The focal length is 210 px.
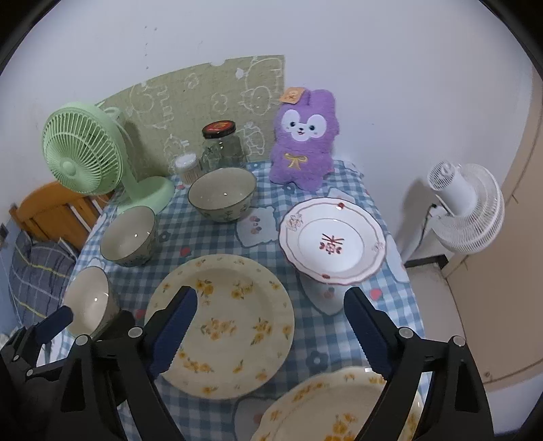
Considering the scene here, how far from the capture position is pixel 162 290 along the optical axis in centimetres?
27.1

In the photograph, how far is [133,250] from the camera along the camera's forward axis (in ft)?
1.110

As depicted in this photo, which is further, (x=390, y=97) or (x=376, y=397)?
(x=390, y=97)

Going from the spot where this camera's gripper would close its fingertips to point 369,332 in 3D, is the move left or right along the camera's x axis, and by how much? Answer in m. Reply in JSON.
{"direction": "right", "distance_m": 0.043}

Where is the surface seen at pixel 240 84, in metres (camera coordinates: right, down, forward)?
(-0.065, -0.322, 0.366)

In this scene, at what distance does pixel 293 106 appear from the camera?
14.40 inches

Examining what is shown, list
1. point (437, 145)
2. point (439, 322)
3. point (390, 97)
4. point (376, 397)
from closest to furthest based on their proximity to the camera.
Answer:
point (376, 397), point (390, 97), point (437, 145), point (439, 322)

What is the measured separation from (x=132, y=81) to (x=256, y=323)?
563mm

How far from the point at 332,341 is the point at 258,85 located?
49.4 centimetres

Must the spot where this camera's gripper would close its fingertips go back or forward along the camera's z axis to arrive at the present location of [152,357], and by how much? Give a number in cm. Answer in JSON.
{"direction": "back", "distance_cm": 7.0}

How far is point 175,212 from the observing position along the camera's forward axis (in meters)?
0.429

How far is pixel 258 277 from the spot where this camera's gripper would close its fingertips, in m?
0.157

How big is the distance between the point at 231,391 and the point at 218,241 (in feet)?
0.832

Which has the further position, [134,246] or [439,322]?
[439,322]

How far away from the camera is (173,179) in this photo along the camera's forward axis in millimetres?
514

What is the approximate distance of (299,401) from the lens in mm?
177

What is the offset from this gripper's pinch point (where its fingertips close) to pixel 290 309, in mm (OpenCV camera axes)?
(24, 59, 120)

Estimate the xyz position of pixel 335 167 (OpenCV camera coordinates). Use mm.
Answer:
(166, -165, 495)

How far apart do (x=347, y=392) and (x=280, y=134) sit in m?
0.449

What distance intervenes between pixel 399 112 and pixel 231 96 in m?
0.426

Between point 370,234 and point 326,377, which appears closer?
point 326,377

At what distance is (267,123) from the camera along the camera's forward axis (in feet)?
1.457

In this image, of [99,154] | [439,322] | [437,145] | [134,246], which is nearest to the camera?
[99,154]

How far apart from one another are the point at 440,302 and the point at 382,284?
1085mm

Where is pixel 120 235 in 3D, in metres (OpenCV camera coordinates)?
(-0.291, 0.006, 0.333)

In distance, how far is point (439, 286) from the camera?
95.7 cm

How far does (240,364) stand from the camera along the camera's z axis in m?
0.218
